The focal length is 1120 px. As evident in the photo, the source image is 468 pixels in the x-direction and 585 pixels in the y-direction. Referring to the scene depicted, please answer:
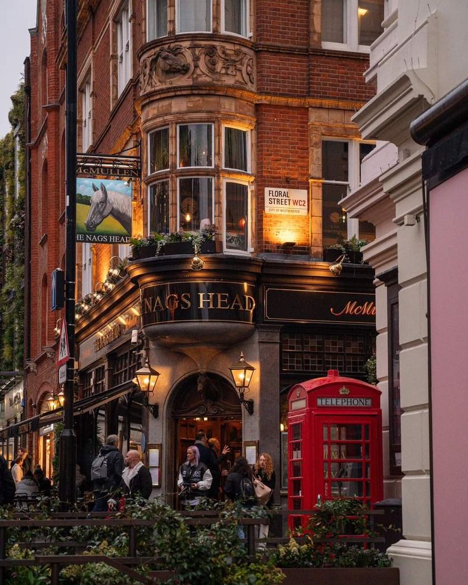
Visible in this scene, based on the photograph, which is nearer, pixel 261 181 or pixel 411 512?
pixel 411 512

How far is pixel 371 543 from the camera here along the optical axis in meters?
12.6

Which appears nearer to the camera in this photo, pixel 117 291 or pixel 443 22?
pixel 443 22

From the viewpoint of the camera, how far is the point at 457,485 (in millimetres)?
9688

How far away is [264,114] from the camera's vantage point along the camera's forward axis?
23.5 m

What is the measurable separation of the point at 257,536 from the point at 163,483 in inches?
270

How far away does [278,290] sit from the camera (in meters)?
22.9

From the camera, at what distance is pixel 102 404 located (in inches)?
1094

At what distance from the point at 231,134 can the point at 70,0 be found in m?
5.64

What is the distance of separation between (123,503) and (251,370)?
8.39 meters

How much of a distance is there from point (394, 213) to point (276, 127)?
9252 millimetres

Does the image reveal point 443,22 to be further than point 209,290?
No

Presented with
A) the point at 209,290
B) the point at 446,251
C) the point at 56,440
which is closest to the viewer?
the point at 446,251

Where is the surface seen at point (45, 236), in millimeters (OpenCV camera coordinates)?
(-6910, -2039, 41000)

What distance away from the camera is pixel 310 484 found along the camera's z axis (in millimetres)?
14781

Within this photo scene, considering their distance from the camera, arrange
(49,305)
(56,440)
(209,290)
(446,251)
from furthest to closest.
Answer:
(49,305) > (56,440) > (209,290) > (446,251)

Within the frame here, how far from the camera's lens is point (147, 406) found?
77.3 feet

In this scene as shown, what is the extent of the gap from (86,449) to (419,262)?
22.1 m

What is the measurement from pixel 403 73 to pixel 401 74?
8cm

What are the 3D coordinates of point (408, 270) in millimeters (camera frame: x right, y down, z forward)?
(1824, -229, 11688)

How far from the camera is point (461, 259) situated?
9.75 m

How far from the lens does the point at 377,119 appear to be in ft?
40.1

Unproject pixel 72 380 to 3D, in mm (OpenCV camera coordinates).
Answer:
(-2429, 1327, 16859)
